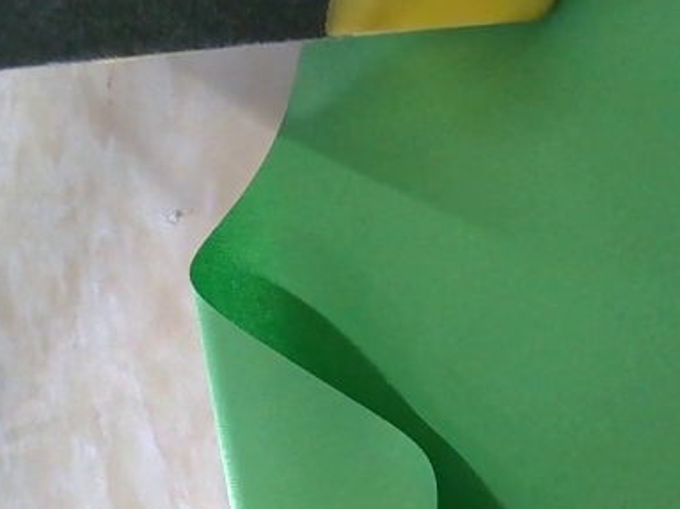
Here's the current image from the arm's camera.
Estimate, in the real 3D scene, the distance from the spot at column 384, row 318 to the spot at column 663, row 100.
A. 5.3 cm
B. 2.5 cm
C. 11.3 cm
-> A
Estimate, in the real 3D scene, the distance from the spot at column 288, row 272 to the spot at column 616, row 162.
A. 3.2 cm
B. 4.6 cm
C. 6.7 cm
-> C
Estimate, in the real 3D scene, the distance from the spot at column 123, row 447 to the spot at column 290, row 446.
A. 4.1 cm
B. 7.7 cm
C. 14.2 cm
D. 26.4 cm
-> B
The spot at column 290, row 446 is it farther from camera than the spot at column 602, row 497?
A. Yes
B. No
-> A
How far is the spot at column 123, row 447 from where the picture was taken?
A. 9.8 cm
B. 5.1 cm
C. 18.7 cm
-> C
Checking: how far is the spot at column 663, row 100 from my camera right now?
A. 15.0 cm
B. 7.9 cm
C. 28.4 cm
D. 4.2 cm
-> B
Depth to the spot at column 288, row 272, please.
A. 6.4 cm
B. 56.5 cm
C. 27.3 cm
D. 13.2 cm
-> D
What is the distance between the camera and the spot at column 384, row 318?
A. 24.4 cm
B. 2.4 cm
C. 5.1 cm
D. 11.2 cm
-> D
